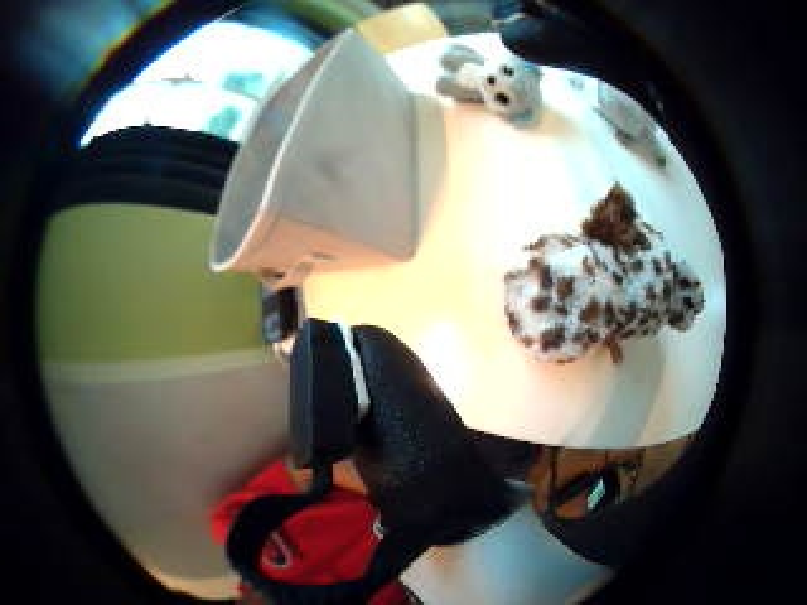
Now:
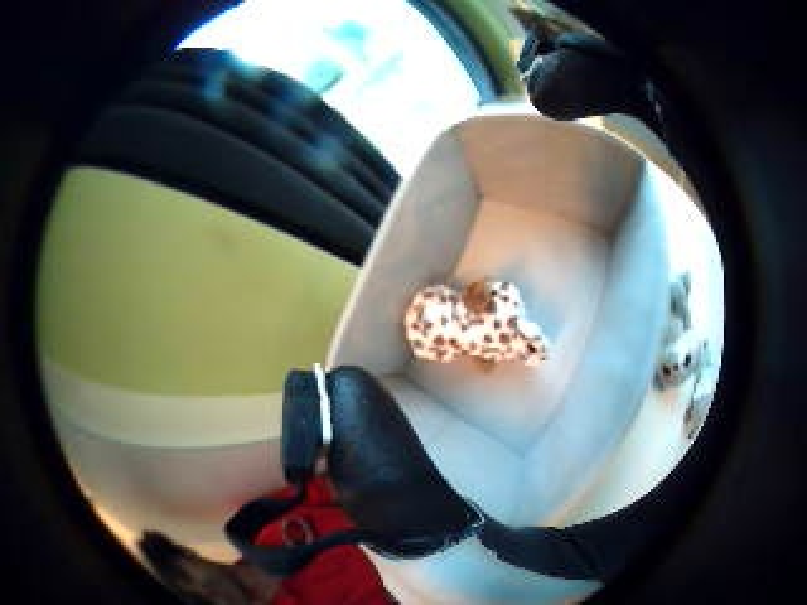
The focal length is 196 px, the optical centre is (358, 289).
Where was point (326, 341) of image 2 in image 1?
[267, 289]
